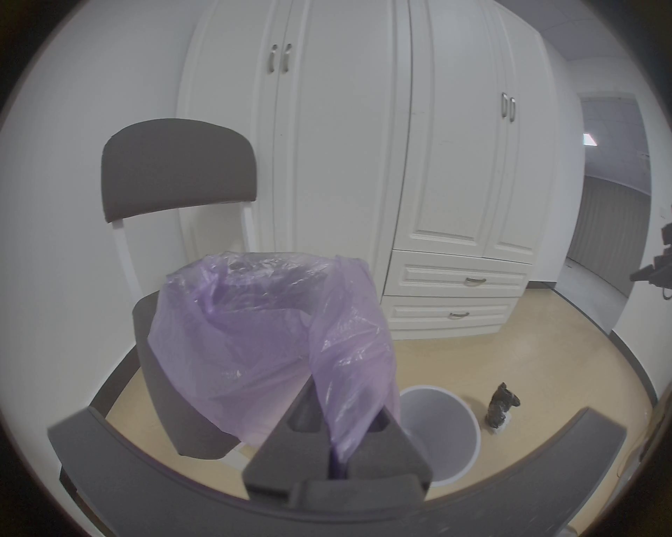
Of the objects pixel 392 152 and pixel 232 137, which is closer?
pixel 232 137

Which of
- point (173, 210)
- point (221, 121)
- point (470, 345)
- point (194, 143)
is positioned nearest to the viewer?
point (194, 143)

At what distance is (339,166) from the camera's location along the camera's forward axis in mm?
492

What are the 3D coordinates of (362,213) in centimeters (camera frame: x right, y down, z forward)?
(8.3, -17.6, 55.1)

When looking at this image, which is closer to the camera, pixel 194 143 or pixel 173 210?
pixel 194 143

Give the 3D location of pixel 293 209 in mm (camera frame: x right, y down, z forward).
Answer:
(-133, -187, 549)

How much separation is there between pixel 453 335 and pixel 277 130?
3.726 feet

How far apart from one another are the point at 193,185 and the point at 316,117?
0.379 metres

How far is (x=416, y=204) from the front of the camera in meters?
0.535

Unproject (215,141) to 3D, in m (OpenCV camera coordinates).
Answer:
(-0.291, -0.312, 0.332)

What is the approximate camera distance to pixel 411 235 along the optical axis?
1.899 ft

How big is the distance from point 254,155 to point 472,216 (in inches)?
29.16

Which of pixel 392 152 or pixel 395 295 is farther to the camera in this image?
pixel 395 295

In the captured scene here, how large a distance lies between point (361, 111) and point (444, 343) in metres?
1.012

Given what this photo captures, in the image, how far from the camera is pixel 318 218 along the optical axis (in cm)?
56.1

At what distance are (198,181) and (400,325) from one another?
86.3 centimetres

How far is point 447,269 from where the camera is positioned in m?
0.627

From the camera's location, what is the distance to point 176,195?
29.6cm

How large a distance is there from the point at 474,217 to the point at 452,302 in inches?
14.59

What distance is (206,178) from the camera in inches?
13.45

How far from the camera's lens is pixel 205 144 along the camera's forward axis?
1.029 ft

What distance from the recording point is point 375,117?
42.5 centimetres

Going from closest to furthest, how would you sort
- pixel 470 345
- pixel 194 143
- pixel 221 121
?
1. pixel 194 143
2. pixel 221 121
3. pixel 470 345
